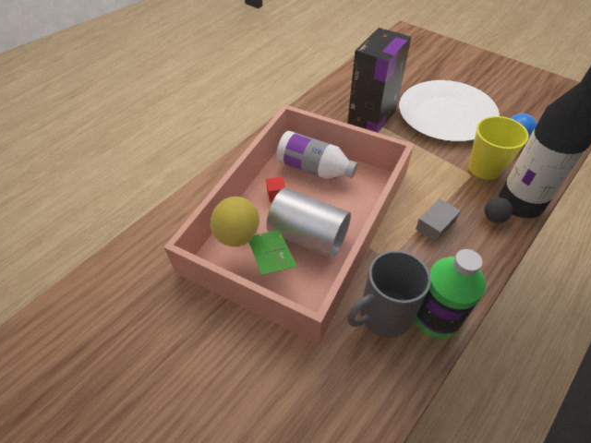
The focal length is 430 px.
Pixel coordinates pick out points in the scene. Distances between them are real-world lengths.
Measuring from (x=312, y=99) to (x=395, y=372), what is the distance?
2.031 feet

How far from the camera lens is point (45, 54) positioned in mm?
2223

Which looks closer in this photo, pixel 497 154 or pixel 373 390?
pixel 373 390

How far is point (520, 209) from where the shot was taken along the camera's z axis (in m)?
0.748

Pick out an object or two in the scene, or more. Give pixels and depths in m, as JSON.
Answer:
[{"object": "bottle", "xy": [452, 293], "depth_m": 0.544}, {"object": "ball", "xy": [498, 209], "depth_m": 0.725}, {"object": "card", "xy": [271, 252], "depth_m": 0.650}]

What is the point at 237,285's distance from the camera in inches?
23.99

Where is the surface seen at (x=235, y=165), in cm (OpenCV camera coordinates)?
(-10.5, -9.7, 74.3)

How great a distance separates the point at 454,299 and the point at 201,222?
1.289ft

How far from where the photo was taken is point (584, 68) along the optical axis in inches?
80.60

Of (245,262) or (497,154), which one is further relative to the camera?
(497,154)

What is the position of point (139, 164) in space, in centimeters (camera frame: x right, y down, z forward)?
(-62.6, -22.8, 170.9)

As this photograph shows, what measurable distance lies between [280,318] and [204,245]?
0.196 m

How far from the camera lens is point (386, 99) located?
846mm

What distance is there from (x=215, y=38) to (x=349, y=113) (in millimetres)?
1671

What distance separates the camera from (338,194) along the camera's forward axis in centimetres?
79.5

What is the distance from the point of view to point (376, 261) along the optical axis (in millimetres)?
587

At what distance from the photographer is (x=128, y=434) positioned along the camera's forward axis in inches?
21.71
